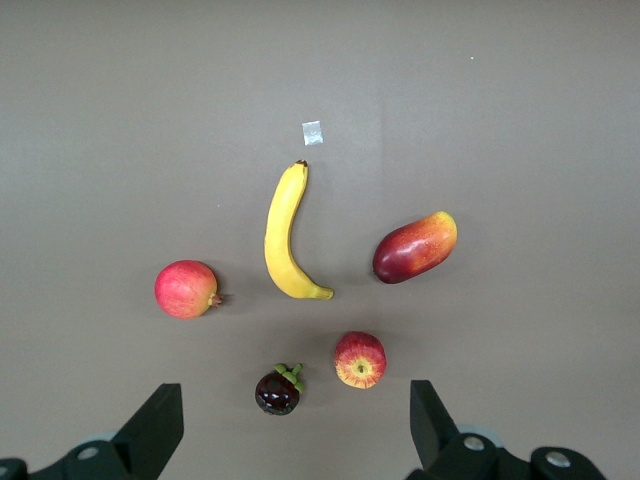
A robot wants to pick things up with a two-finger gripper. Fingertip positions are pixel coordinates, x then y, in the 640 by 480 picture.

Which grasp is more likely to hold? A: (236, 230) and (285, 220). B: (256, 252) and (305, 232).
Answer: B

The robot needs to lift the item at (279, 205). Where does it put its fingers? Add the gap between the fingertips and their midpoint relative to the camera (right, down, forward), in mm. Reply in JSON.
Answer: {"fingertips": [[260, 243], [299, 235]], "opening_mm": 55, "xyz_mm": [-59, -7, 529]}

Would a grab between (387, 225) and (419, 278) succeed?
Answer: Yes

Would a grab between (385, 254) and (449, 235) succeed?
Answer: No

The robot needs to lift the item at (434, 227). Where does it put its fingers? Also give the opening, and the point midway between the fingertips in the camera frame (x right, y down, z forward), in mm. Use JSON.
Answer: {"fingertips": [[399, 218], [426, 275]], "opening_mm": 83, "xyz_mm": [118, 4, 507]}

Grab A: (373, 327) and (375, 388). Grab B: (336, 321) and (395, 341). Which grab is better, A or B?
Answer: A

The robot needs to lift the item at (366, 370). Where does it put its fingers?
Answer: [[328, 361], [391, 353]]

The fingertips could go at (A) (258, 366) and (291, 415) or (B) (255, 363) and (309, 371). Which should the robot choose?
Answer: A

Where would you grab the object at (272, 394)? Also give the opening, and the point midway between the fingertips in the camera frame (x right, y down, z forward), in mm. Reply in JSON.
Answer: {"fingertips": [[251, 379], [308, 395]], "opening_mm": 82, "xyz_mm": [-60, 200, 541]}

